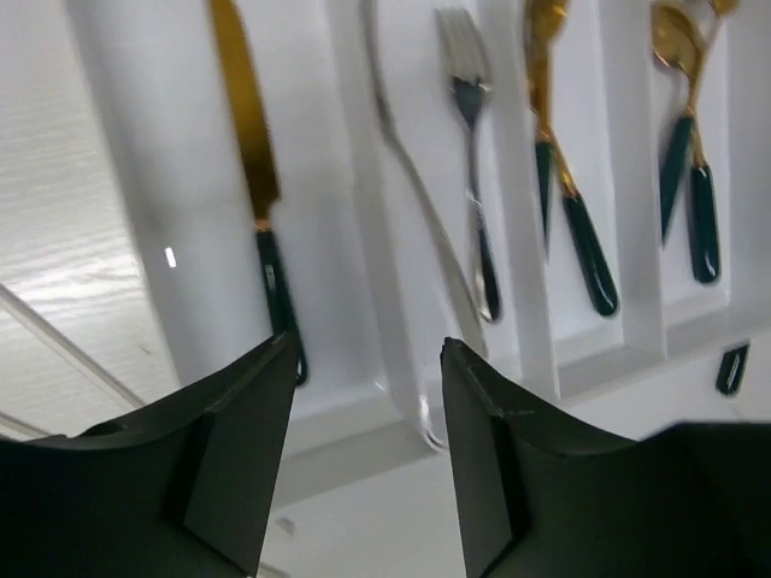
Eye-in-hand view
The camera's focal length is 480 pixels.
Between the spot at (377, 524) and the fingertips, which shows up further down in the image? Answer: The spot at (377, 524) is further down in the image.
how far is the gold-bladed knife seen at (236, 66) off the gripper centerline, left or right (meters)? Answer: Maybe 0.062 m left.
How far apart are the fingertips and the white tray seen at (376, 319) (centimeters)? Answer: Roughly 10.6 cm.
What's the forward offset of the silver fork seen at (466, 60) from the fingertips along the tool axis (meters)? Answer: 0.165 m more.
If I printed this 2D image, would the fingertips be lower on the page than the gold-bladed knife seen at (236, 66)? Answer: Yes.
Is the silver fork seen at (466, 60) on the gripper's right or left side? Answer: Right, I think.
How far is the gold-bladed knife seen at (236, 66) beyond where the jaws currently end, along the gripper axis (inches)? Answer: The gold-bladed knife seen at (236, 66) is 5.1 in ahead.
